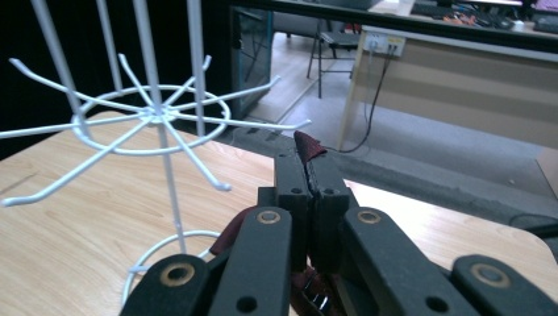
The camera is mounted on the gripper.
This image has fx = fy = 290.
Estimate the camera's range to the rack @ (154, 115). Maybe 0.7 feet.
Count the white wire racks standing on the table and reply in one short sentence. There is one white wire rack on the table.
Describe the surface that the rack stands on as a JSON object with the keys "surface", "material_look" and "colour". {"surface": "tabletop", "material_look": "wood grain", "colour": "light brown"}
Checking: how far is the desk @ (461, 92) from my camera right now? It's about 4.2 feet away.
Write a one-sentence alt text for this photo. A black robotic gripper holds a dark red item above a wooden tabletop beside a white wire rack.
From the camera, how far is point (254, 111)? Estimated at 6.7 feet.
